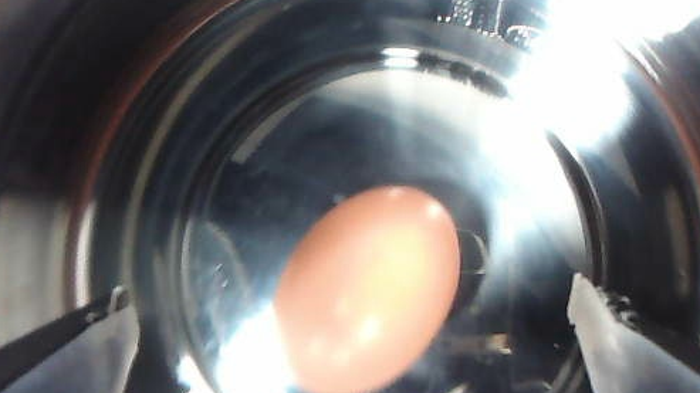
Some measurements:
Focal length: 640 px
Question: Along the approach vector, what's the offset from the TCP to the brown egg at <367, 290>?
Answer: About 0.019 m.

